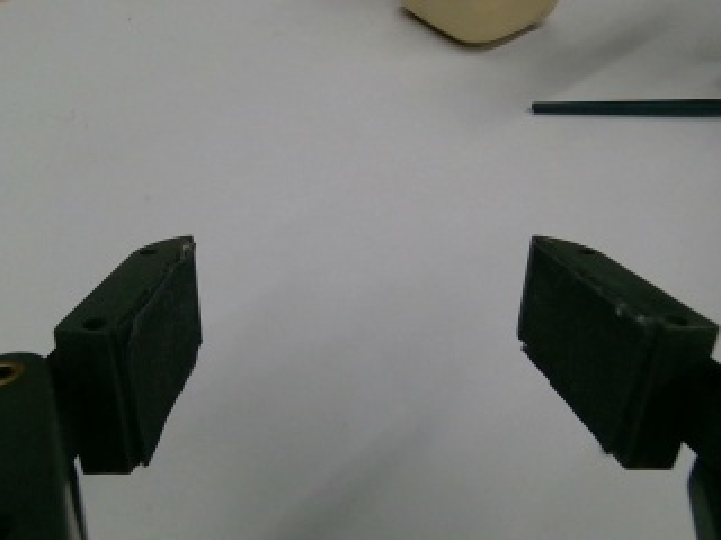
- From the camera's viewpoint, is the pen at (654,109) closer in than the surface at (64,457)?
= no
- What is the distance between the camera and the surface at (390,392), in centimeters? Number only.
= 16.4
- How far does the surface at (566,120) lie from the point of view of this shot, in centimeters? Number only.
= 26.6
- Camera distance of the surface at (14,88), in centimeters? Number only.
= 25.4
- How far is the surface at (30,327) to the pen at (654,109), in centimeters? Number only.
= 31.4
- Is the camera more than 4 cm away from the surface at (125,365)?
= yes
